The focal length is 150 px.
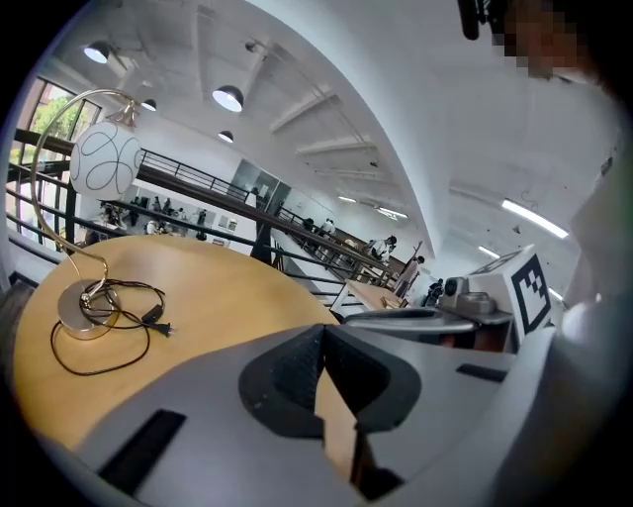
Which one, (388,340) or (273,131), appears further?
(273,131)

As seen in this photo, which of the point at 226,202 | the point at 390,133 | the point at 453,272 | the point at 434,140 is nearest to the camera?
the point at 226,202

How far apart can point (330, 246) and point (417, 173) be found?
1685 millimetres

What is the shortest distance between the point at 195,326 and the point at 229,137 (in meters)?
5.905

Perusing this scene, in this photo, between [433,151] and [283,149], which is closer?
[433,151]

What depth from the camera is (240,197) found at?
5.423m

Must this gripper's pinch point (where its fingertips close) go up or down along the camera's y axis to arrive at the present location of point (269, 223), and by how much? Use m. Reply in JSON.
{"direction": "up", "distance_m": 0.260}

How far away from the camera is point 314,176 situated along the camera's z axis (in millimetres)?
6065

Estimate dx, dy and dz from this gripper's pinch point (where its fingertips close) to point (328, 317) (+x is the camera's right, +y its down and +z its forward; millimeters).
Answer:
(41, 241, 543)

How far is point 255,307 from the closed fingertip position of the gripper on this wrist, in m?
0.443

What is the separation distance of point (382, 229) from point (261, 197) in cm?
504.6

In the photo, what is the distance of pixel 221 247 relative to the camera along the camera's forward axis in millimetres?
722

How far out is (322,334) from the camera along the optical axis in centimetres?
9.7

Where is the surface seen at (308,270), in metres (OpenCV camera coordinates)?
(-0.275, 0.476, 4.019)

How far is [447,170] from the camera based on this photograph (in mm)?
2349

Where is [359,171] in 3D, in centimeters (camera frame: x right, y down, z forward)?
(138.0, -273.1, 455.0)

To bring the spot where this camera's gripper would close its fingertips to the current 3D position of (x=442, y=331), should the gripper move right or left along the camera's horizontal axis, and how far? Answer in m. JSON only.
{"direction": "right", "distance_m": 0.077}

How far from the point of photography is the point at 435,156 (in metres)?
1.881

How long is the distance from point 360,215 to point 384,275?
147.32 inches

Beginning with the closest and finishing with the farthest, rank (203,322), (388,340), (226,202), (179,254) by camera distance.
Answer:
(388,340) < (203,322) < (179,254) < (226,202)

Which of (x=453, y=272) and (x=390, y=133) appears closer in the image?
(x=390, y=133)

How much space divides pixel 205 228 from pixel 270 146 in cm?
570.8

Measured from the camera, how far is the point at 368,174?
4423 millimetres

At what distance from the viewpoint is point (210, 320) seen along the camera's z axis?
323 mm

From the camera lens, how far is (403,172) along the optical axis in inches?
62.34

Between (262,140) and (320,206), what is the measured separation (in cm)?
348.0

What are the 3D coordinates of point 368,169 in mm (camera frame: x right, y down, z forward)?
(1576, -2628, 4218)
